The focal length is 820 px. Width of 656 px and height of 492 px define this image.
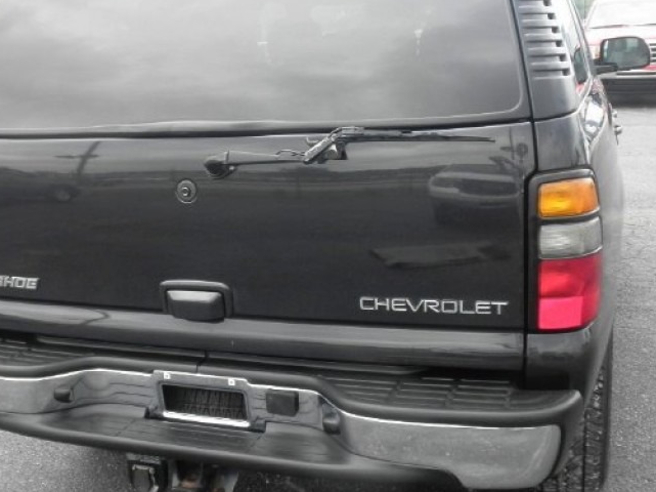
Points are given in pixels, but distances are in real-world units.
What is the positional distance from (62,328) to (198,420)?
0.54 m

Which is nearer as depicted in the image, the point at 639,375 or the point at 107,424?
the point at 107,424

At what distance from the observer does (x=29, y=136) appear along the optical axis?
2.41 meters

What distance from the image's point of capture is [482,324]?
219 cm

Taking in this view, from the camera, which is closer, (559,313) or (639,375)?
(559,313)

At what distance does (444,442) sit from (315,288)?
0.52 meters

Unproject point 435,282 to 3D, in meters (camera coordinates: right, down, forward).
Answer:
(0.28, 0.09, 2.18)

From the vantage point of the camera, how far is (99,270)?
7.97 feet

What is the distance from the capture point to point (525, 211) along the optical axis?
6.86 feet

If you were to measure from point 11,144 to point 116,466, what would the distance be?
142cm

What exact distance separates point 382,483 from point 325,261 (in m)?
0.61

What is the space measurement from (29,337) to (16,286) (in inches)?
7.3

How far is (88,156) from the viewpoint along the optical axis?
2.34 metres

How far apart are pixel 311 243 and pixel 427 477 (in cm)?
68

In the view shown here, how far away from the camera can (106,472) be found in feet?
10.4

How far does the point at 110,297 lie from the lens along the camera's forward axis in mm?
2452

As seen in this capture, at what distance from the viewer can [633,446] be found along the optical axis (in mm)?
3307

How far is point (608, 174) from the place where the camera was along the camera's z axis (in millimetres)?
2759

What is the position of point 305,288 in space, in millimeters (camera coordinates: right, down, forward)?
(-64, 117, 2274)

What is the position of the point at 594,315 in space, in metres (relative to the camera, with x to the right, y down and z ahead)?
(0.70, 0.18, 2.23)

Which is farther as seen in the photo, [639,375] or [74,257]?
[639,375]
